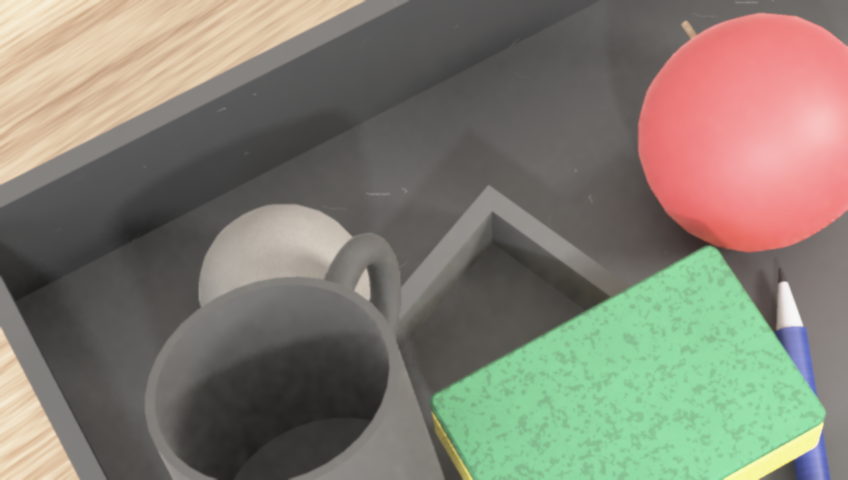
The front-to-back separation from the sponge at pixel <638, 391> back to the spot at pixel <590, 53> is 11.1 centimetres.
The front-to-back separation from the mug at pixel <293, 381> back to the spot at pixel <722, 5> is 11.0 centimetres.
The front-to-back separation from the spot at pixel <749, 402> back to the spot at pixel <14, 103> is 11.6 centimetres.
In camera coordinates, the spot at pixel <622, 229> has a depth of 79.6 centimetres.
The depth of the spot at pixel <320, 47> is 74.7 centimetres.
In this image, the depth of the spot at pixel <192, 145> is roughly 76.0 centimetres.
The 3D distance between the mug at pixel <293, 381> and the spot at pixel <590, 53> comes to 18.3 centimetres.
